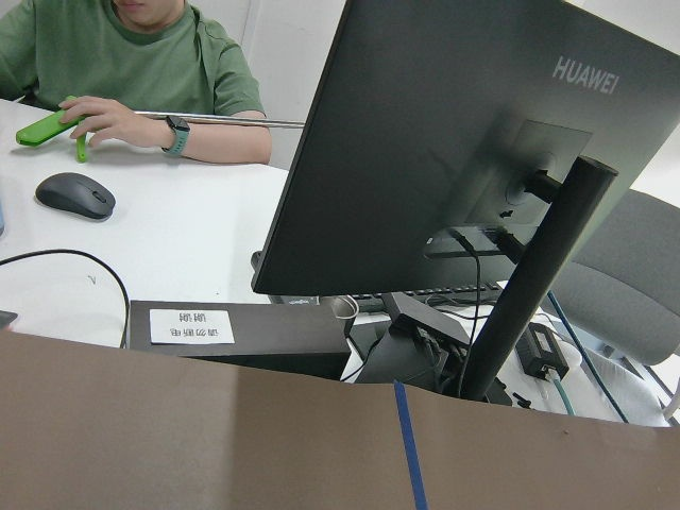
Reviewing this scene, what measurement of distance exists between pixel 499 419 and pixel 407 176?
0.816ft

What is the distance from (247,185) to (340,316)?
421mm

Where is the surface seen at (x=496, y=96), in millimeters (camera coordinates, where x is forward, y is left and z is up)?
(426, -135, 136)

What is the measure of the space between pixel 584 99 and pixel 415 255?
0.742 ft

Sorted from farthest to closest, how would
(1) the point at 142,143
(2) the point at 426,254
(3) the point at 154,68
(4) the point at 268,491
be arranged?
(3) the point at 154,68 → (1) the point at 142,143 → (2) the point at 426,254 → (4) the point at 268,491

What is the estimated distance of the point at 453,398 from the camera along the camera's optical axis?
1.555ft

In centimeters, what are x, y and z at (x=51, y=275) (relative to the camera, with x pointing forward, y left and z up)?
(59.2, 35.0, -2.7)

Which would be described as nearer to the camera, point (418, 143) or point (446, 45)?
point (446, 45)

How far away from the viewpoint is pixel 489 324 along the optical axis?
0.550 meters

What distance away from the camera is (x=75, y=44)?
999 millimetres

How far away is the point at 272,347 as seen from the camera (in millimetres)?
510

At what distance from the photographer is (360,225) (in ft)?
1.507

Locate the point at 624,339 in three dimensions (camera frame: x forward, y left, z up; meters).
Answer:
(1.405, -0.810, -0.247)

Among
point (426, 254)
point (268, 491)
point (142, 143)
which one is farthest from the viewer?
point (142, 143)

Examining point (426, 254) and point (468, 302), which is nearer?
point (426, 254)

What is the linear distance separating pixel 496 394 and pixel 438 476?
28.1cm

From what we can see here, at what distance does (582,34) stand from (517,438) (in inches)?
14.60

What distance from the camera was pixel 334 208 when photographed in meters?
0.433

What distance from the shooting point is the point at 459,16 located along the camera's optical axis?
362mm

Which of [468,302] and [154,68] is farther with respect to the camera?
[154,68]

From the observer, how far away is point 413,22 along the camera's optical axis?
13.75 inches

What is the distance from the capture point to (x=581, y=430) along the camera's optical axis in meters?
0.496

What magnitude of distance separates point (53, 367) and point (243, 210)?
523mm
